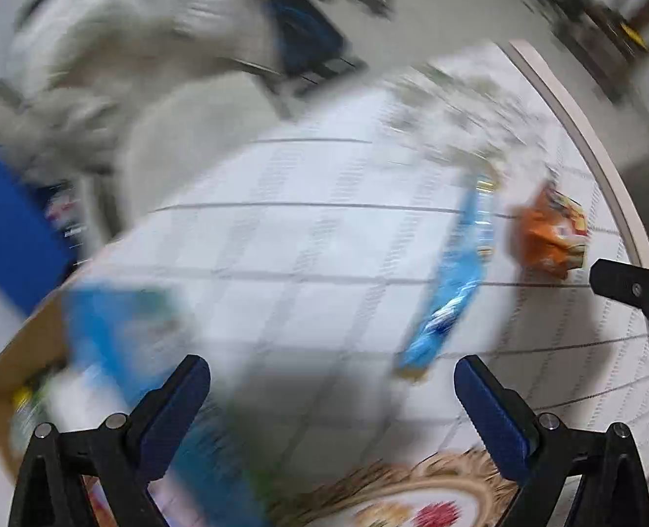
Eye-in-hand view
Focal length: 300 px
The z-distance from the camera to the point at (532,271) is 21.1 cm.
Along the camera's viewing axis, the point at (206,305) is 22.9 cm out.
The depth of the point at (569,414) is 19.3 cm.
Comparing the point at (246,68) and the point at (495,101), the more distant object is the point at (246,68).
